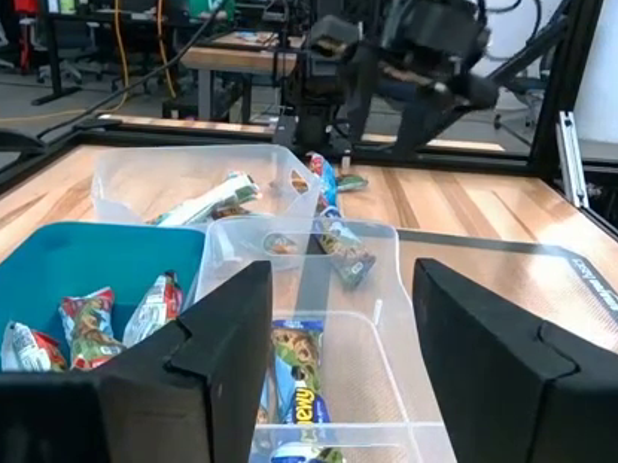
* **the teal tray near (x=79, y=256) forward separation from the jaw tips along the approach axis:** 231 millimeters
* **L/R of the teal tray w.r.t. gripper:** left
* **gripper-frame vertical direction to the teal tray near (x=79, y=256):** down
